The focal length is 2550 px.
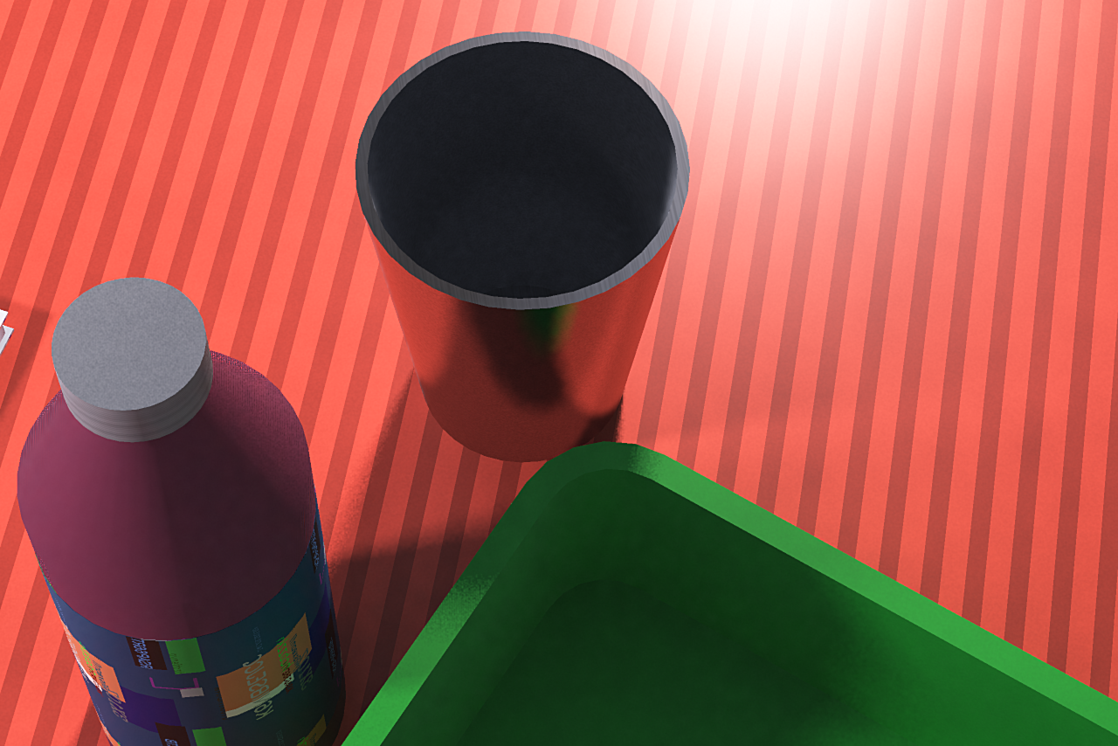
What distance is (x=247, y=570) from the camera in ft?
1.741

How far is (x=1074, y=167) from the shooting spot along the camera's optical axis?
0.736 metres

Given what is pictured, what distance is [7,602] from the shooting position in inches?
26.18

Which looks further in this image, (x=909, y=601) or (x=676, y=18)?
(x=676, y=18)

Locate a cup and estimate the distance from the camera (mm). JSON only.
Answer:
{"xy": [522, 217], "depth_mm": 686}

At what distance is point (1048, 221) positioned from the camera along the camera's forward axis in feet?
2.385

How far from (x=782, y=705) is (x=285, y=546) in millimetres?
168

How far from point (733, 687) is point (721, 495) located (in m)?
0.068

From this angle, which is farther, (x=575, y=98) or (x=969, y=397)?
(x=969, y=397)

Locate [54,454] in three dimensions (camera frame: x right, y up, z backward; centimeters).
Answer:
(-10.3, -1.7, -52.1)

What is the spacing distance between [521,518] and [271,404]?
3.49 inches

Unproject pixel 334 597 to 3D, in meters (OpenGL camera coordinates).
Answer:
(-0.059, -0.059, -0.667)

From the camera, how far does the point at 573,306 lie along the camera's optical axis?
1.957ft

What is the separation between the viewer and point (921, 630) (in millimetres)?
593

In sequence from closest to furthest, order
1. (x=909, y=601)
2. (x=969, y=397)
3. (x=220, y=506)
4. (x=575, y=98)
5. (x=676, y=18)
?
(x=220, y=506)
(x=909, y=601)
(x=575, y=98)
(x=969, y=397)
(x=676, y=18)

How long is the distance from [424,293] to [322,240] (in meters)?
0.124

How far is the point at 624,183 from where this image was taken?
2.150 ft

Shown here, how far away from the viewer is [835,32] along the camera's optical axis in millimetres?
759
